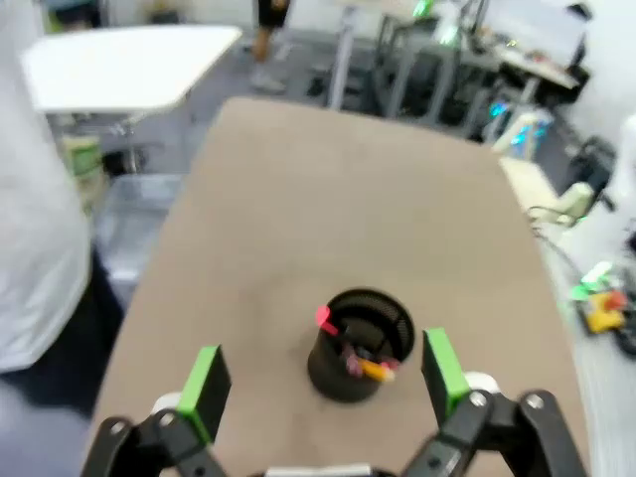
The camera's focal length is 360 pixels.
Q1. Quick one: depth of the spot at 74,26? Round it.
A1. 163 cm

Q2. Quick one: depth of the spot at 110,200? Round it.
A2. 147 cm

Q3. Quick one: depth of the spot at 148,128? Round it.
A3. 212 cm

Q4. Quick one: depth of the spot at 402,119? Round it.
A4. 233 cm

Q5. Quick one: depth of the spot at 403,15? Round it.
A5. 185 cm

